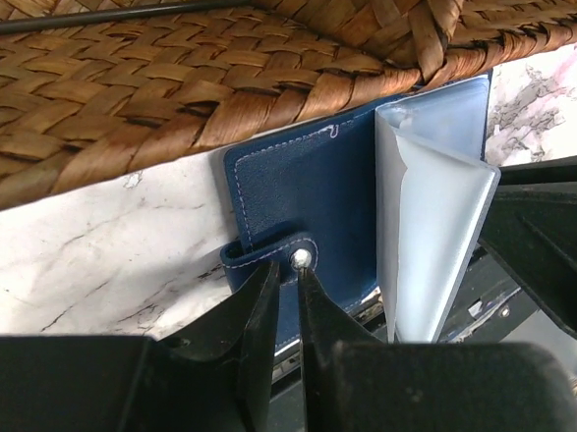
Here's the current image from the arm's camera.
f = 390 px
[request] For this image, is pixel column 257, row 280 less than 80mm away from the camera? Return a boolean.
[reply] false
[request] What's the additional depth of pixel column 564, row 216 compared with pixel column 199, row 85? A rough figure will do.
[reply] 75mm
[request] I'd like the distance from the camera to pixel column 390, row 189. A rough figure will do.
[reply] 159mm
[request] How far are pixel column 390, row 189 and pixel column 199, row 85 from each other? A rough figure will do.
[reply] 107mm
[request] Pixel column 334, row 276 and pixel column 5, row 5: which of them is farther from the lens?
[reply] pixel column 334, row 276
